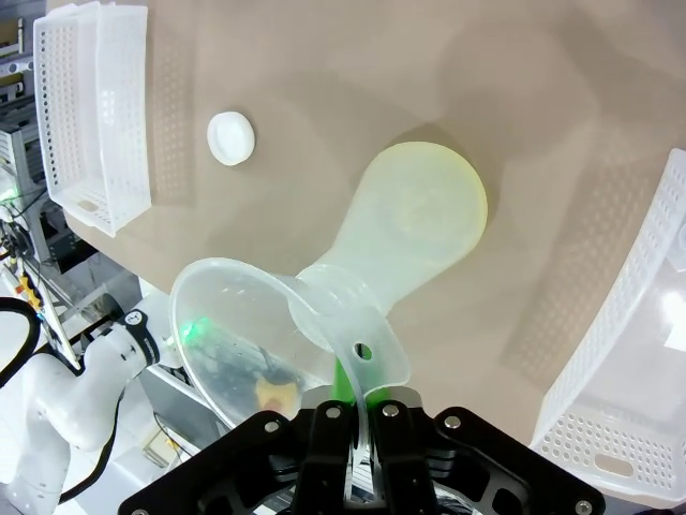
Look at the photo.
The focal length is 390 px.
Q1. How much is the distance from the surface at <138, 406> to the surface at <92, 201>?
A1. Approximately 221 cm.

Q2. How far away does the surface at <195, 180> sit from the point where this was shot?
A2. Approximately 42 cm.

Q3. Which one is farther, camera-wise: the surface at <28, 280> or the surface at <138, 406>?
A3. The surface at <138, 406>.

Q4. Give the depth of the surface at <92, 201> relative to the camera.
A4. Approximately 48 cm.

